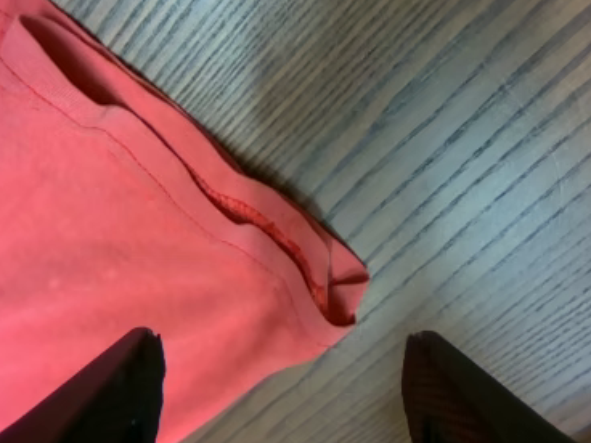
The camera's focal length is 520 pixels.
remaining TCP advance to the red T-shirt at (x=16, y=215): 100 mm
L/R of the red T-shirt at (x=16, y=215) w.r.t. gripper: left
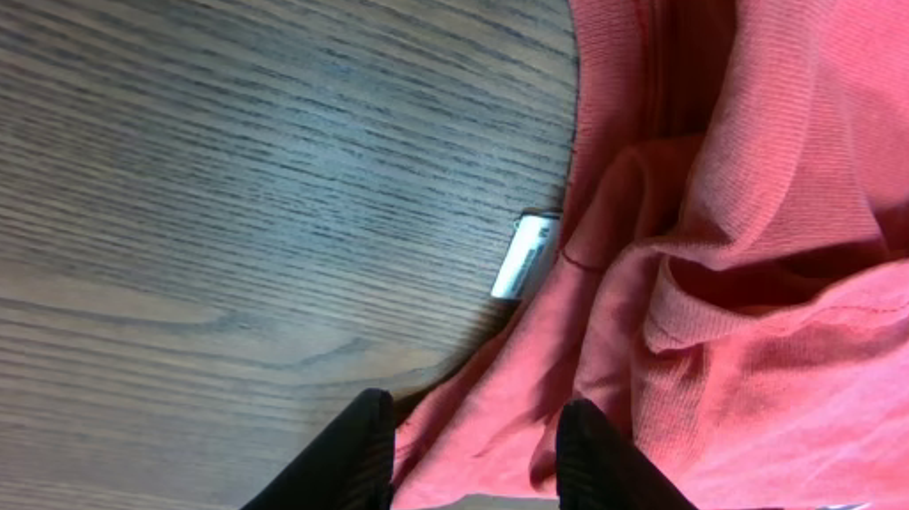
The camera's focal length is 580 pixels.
remaining TCP advance to the white label at (x=527, y=261): 70 mm
L/R of the white label at (x=527, y=261) w.r.t. gripper: right
